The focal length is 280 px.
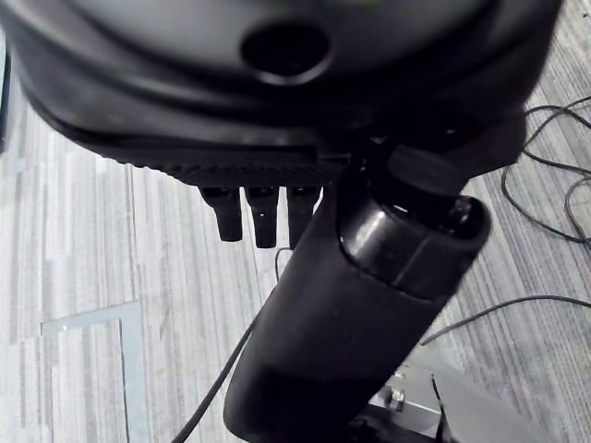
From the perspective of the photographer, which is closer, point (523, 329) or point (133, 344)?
point (523, 329)

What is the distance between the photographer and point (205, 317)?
684 millimetres

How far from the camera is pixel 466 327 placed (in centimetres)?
56.7

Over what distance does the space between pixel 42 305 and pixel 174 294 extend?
0.433 metres

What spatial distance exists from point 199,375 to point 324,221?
744mm

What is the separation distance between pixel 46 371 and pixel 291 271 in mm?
1062

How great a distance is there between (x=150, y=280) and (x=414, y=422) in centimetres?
74.9

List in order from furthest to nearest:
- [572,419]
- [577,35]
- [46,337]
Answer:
[46,337] > [577,35] > [572,419]

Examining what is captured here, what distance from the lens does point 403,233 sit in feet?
0.178

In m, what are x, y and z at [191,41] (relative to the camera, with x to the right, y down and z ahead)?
(-0.017, -0.027, 0.039)

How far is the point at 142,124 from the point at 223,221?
10.1cm

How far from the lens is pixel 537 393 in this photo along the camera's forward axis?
52.7cm

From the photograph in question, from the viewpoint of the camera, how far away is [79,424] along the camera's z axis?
71.7 cm

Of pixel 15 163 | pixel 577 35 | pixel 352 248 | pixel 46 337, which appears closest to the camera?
pixel 352 248

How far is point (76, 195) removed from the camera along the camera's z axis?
32.22 inches

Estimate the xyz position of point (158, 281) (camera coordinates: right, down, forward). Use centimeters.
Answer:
(-39.1, 12.5, 72.4)

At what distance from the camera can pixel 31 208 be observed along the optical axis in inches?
33.44

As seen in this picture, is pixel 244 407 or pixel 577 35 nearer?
pixel 244 407

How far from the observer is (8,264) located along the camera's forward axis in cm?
84.0

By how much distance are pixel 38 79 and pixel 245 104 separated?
0.032 m

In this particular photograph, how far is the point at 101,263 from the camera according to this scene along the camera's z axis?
76.8cm

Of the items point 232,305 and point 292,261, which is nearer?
point 292,261

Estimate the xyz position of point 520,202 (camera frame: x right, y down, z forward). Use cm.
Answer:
(44.0, -6.4, 58.0)
